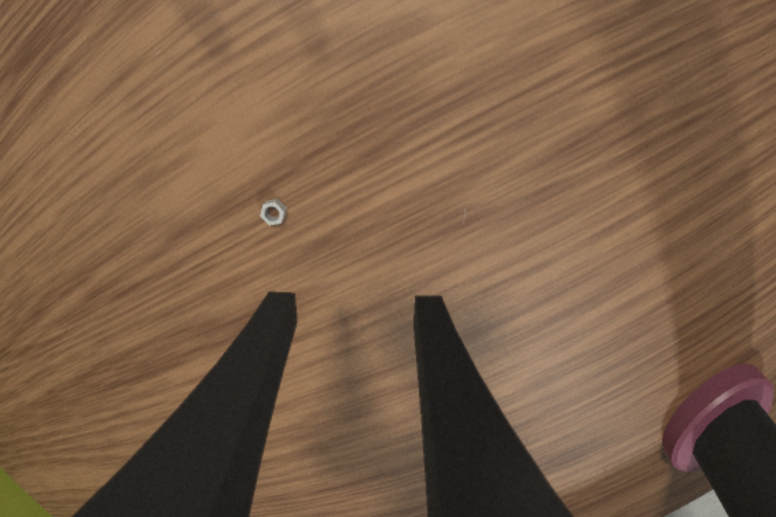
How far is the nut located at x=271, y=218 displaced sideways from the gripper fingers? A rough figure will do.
41 mm to the left

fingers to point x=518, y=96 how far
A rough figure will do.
108 mm

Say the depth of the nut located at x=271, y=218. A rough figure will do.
186 mm

